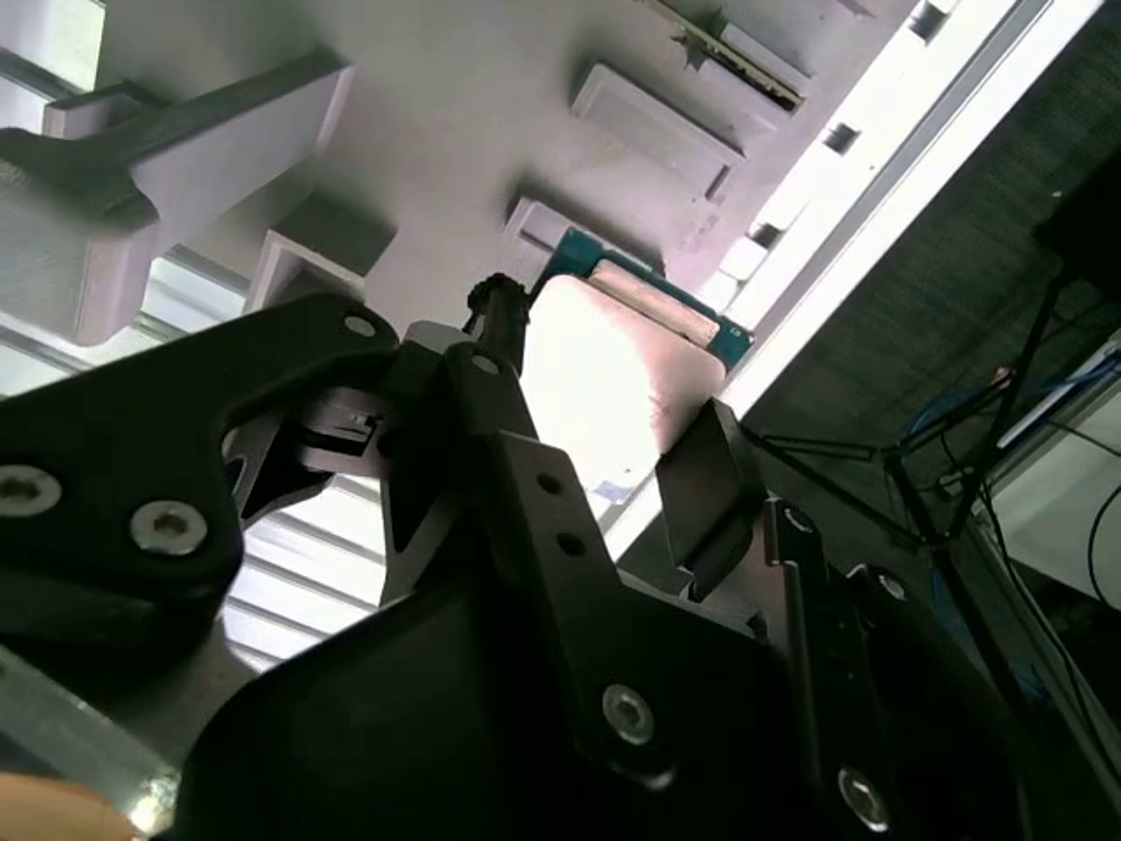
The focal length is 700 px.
What's the span of the grey fixture block located at (613, 104) along its longest direction?
Best guess, 54 mm.

What depth would a depth sensor at the camera report for the grey fixture block located at (613, 104)?
214 mm, roughly.

How wide is the grey fixture block located at (613, 104), so I know how far to open the claw?
Maybe 16 mm.

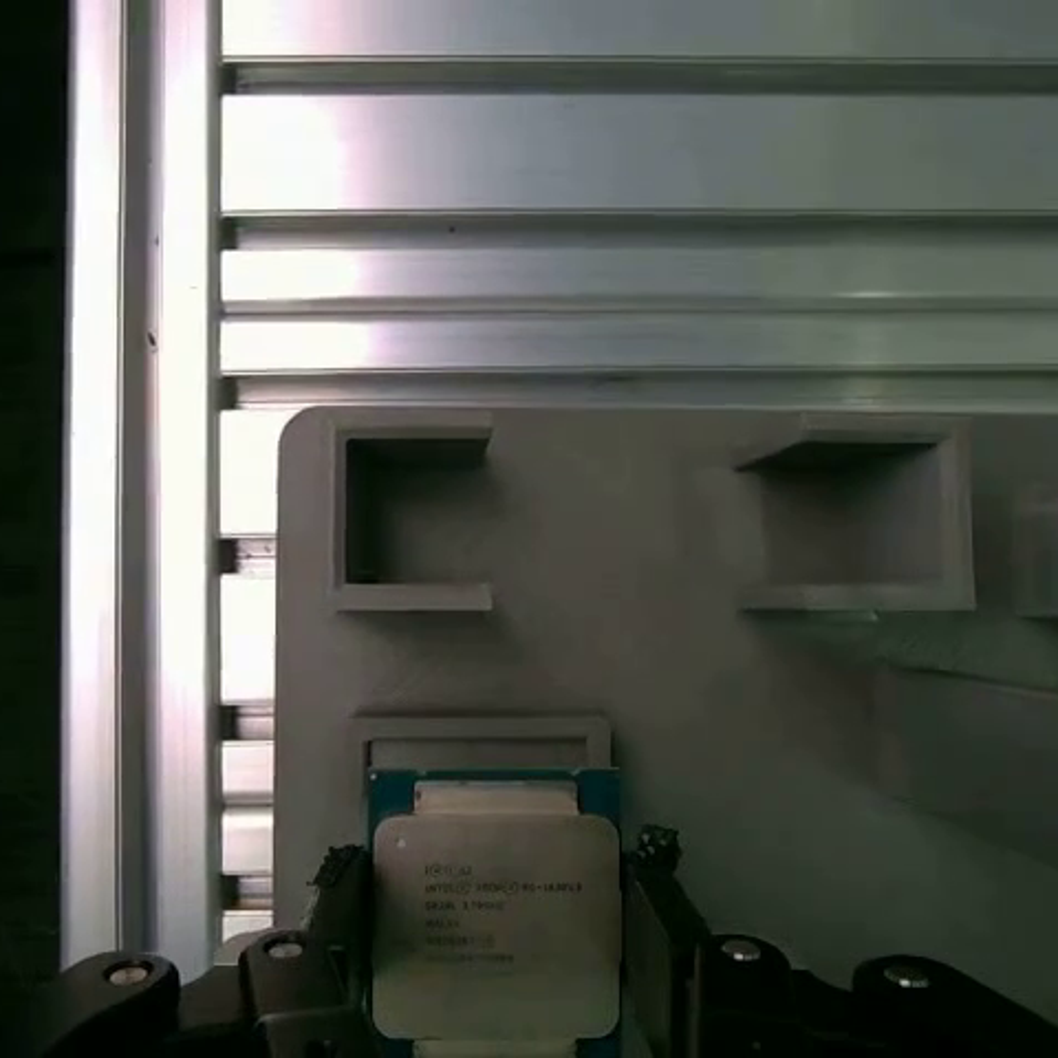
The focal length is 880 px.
What depth would a depth sensor at the camera report for the grey fixture block located at (862, 501)?
198 mm, roughly.

